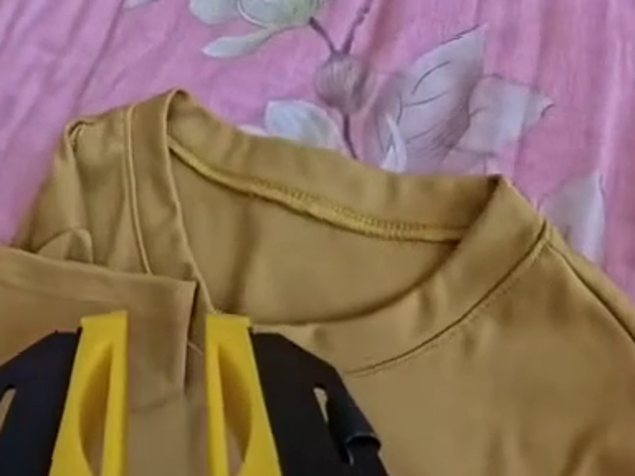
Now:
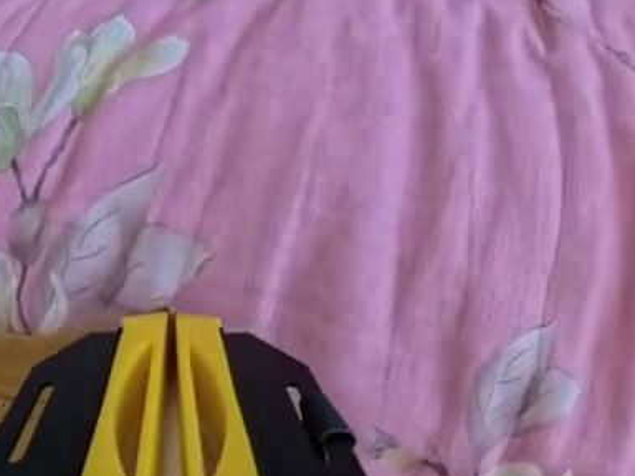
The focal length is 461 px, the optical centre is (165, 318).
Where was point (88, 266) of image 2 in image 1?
[426, 111]
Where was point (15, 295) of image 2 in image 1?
[342, 140]
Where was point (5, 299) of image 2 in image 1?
[331, 145]
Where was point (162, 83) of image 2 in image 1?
out of view
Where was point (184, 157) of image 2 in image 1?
[506, 22]
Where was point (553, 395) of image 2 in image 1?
out of view
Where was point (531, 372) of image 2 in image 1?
out of view
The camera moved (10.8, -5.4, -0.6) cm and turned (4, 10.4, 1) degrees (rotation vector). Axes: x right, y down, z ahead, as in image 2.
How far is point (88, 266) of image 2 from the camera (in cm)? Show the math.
Match in image 1: (426, 111)
Lens distortion: too large to triangulate
Depth by eye: about 19.2 cm
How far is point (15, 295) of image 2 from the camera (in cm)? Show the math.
Match in image 1: (342, 140)
Lens distortion: too large to triangulate
Depth by eye: about 20.3 cm
